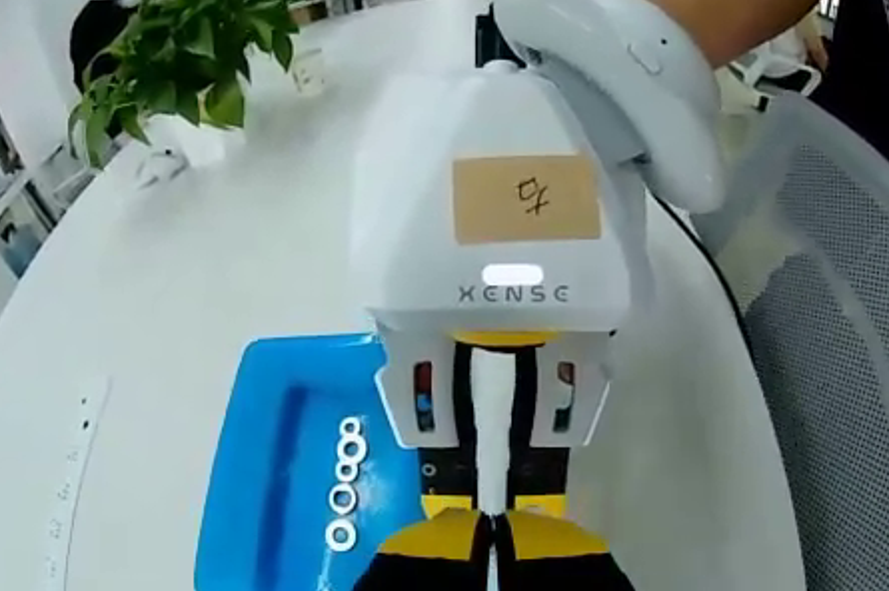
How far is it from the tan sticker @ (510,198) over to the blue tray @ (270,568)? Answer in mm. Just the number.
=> 253
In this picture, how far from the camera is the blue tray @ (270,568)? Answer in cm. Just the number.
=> 19.8
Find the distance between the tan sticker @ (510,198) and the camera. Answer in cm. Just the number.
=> 6.9
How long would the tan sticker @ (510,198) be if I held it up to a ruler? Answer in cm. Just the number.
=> 2.4
